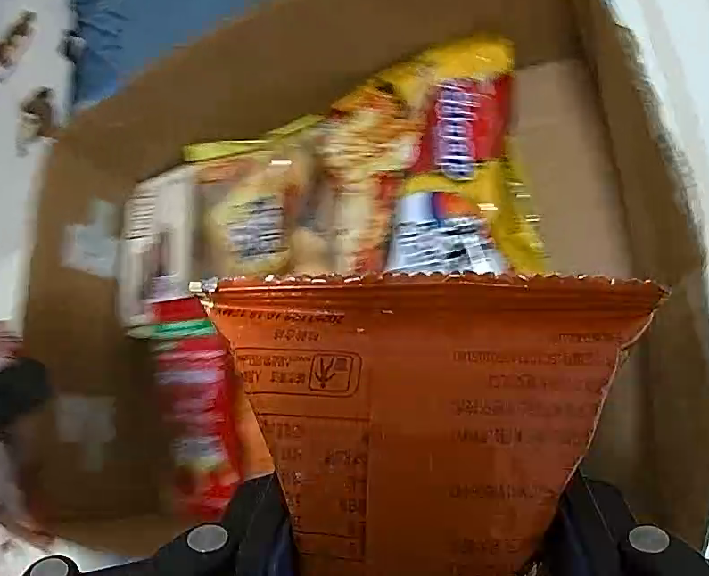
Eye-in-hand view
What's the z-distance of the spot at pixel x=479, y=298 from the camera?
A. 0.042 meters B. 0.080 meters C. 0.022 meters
B. 0.080 meters
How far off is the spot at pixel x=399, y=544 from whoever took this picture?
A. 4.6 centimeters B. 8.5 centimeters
B. 8.5 centimeters
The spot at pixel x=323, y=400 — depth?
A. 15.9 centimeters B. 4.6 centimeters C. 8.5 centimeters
C. 8.5 centimeters
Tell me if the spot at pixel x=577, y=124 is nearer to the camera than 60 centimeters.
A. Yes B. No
A. Yes
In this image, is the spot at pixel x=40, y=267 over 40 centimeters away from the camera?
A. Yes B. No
B. No
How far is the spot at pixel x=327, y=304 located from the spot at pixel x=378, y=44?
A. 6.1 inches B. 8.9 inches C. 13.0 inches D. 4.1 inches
B. 8.9 inches
